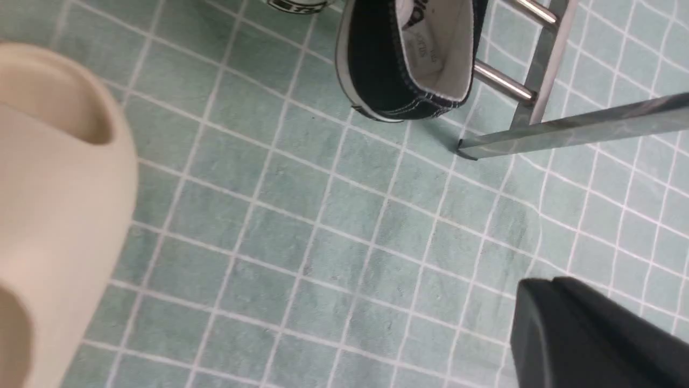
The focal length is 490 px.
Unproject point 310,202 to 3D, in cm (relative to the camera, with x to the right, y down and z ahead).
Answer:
(-2.6, 0.3, 35.6)

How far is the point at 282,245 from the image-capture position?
0.35m

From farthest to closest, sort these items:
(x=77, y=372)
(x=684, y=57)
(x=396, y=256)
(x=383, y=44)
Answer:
(x=684, y=57), (x=396, y=256), (x=77, y=372), (x=383, y=44)

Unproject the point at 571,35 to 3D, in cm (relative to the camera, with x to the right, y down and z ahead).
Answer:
(19.8, -14.3, 42.9)

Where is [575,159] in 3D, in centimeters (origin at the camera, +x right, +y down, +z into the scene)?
(20.2, -3.5, 43.0)

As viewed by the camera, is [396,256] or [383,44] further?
[396,256]

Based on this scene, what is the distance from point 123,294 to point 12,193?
10.6cm

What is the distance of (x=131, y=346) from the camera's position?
1.050ft

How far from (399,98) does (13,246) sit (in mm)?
194

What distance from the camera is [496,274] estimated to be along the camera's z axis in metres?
0.41

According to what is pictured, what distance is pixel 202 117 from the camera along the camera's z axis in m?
0.33

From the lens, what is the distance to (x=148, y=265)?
32.2 centimetres

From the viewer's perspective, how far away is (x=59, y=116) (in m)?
0.29

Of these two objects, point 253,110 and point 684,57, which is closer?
point 253,110

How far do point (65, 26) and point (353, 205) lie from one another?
220mm

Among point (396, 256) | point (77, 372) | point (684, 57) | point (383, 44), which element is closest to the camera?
point (383, 44)

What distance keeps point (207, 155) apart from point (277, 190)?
0.176ft

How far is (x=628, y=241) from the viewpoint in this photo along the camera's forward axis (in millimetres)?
448

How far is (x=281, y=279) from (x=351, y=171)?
0.312ft

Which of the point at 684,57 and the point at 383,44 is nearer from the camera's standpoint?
the point at 383,44

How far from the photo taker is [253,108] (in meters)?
0.34

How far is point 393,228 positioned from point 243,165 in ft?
0.41

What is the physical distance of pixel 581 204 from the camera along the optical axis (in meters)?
0.43
